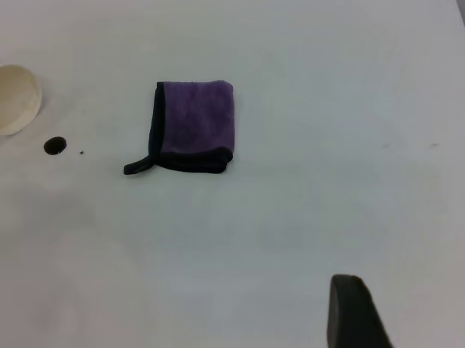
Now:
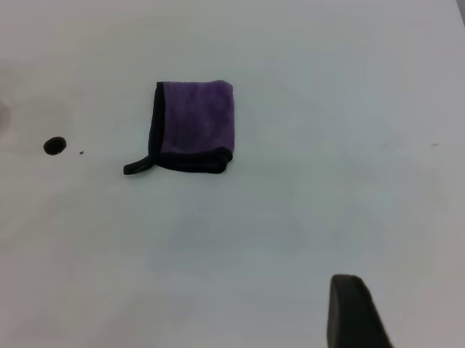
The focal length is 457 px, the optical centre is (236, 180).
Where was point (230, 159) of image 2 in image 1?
[231, 159]
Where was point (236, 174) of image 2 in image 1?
[236, 174]
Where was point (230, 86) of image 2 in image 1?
[231, 86]
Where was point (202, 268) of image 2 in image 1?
[202, 268]
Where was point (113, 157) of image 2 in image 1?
[113, 157]
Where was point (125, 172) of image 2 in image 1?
[125, 172]
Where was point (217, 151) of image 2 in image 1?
[217, 151]
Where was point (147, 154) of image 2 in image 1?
[147, 154]
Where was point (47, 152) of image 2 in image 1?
[47, 152]
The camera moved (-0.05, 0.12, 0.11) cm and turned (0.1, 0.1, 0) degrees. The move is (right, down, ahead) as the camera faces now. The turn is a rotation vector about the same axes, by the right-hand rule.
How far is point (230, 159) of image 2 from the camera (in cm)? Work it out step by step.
In image 1: (231, 159)
Lens distortion: small
Without the rotation = (231, 159) rotated by (-0.1, -0.1, 0) degrees = (230, 160)
Shift in y = 160 - 159 = 1 px, too small to triangulate
Estimated depth: about 55.3 cm
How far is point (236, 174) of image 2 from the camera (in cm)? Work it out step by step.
In image 1: (236, 174)
Lens distortion: small
Without the rotation = (236, 174) rotated by (-0.1, -0.1, 0) degrees = (235, 175)
Shift in x = 235 - 236 = -1 px, too small to triangulate
Estimated depth: about 55.0 cm
